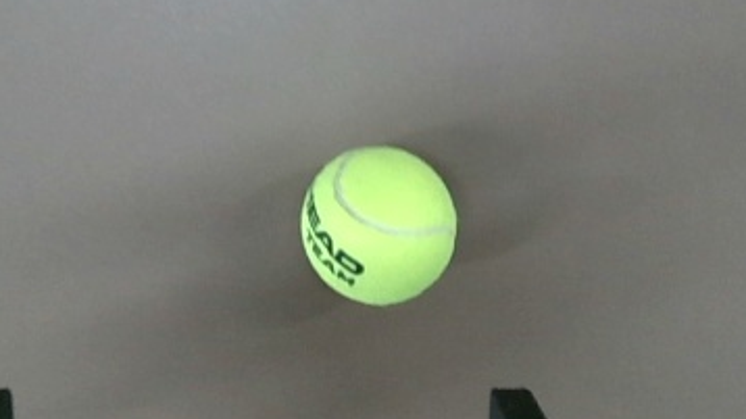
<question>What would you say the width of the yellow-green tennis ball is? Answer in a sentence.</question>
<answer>The width of the yellow-green tennis ball is 62 mm.</answer>
